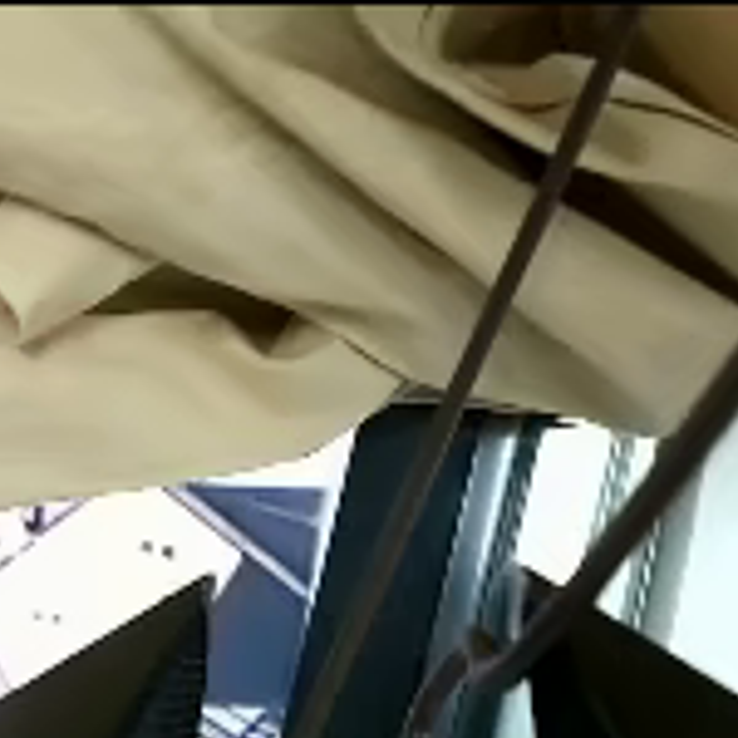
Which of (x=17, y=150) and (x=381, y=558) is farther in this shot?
(x=381, y=558)

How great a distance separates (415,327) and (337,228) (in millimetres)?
32

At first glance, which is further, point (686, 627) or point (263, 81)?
point (686, 627)

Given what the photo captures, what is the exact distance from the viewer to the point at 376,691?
0.30 m

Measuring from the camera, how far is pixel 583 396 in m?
0.26

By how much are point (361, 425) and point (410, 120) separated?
10.4 centimetres

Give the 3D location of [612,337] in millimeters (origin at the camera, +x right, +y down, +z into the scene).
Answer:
(46, -6, 228)

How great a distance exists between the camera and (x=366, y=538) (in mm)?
296

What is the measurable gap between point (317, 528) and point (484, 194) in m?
0.11

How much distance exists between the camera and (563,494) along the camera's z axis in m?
0.32

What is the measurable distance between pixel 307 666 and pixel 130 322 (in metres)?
0.10

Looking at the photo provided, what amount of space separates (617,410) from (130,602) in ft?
0.39

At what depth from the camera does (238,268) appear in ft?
0.76

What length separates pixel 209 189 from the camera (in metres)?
0.21

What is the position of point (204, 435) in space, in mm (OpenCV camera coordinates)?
(-37, 15, 262)

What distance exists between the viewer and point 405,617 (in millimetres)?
302

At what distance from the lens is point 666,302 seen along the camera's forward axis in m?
0.23

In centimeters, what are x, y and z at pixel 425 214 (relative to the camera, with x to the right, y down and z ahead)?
(1.0, -2.8, 21.4)

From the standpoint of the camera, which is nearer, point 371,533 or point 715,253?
point 715,253

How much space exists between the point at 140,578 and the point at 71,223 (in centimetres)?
9.0

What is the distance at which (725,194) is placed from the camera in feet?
0.66
